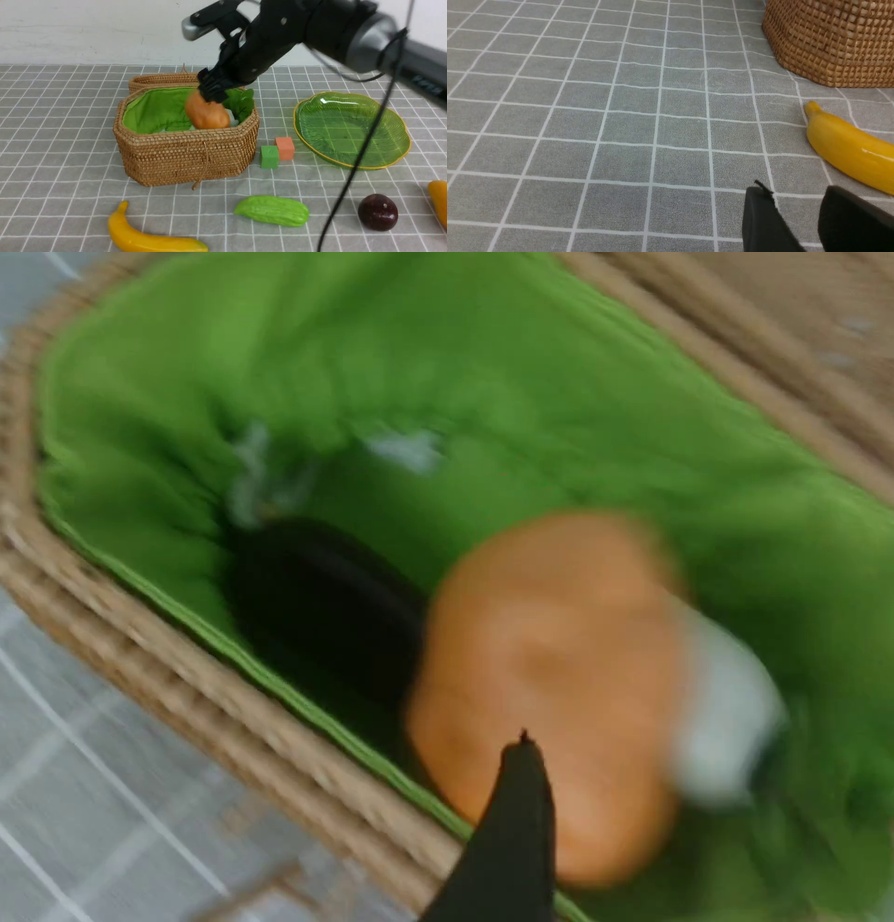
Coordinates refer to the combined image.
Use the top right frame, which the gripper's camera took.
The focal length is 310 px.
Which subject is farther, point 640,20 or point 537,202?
point 640,20

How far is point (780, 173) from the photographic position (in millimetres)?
251

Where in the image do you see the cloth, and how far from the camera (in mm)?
(621, 122), 277 mm

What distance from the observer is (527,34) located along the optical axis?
1.205ft

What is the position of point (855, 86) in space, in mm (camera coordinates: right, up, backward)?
(196, 46, -340)

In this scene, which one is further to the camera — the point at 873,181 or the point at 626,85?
the point at 626,85

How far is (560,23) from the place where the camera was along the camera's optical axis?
392 millimetres

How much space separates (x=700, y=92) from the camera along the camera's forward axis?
31.6cm

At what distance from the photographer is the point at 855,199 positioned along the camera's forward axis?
101 mm

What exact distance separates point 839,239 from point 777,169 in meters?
0.15

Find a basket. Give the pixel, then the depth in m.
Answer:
(831,42), 0.311 m

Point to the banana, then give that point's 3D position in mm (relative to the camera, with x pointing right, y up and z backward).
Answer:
(848, 151), at (135, -16, -242)

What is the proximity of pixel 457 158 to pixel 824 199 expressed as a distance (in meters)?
0.25

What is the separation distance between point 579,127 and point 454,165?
9.3 cm

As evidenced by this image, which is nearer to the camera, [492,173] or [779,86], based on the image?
[492,173]

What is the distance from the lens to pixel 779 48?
0.36 metres

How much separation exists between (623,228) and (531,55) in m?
0.23

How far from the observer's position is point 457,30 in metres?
0.36

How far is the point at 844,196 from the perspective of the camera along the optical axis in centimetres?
10.3

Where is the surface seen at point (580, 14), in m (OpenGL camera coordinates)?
(-0.119, 0.150, -0.412)
